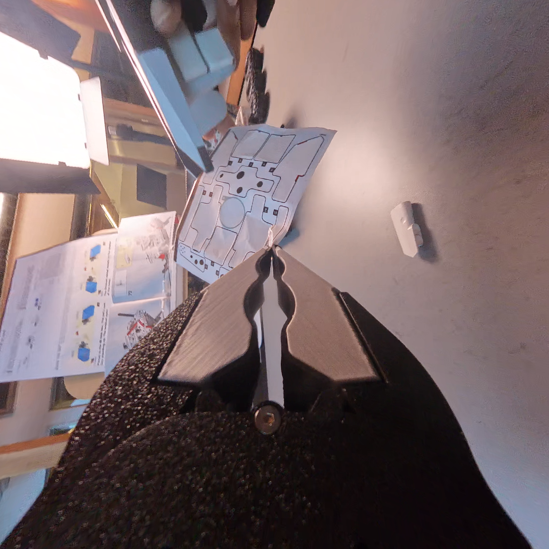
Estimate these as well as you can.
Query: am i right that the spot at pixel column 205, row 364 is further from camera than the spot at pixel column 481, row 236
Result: no
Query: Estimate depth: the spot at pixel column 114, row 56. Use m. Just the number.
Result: 2.179
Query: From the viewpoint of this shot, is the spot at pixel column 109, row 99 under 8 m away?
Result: yes
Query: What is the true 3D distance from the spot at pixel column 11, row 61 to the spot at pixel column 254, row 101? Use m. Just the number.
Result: 0.459
